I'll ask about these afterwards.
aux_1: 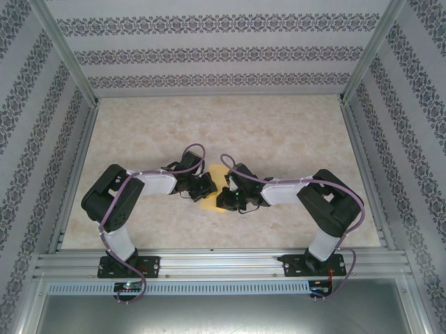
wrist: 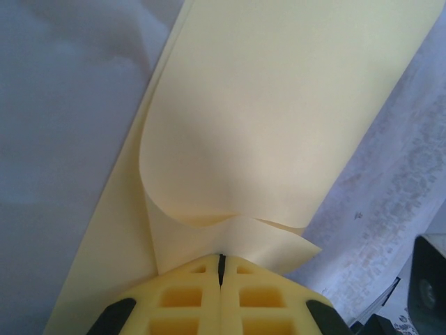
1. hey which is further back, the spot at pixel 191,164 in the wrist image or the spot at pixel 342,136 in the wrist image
the spot at pixel 342,136 in the wrist image
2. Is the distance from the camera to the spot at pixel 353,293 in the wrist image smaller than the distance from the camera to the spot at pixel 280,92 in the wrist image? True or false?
false
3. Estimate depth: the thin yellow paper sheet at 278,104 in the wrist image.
3.1 inches
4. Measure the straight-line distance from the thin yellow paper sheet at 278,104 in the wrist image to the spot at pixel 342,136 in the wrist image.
1.9 inches
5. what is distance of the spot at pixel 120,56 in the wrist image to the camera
1.8 inches
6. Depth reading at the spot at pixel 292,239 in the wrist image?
4.8 inches
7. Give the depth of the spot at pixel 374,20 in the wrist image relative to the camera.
3.6 inches
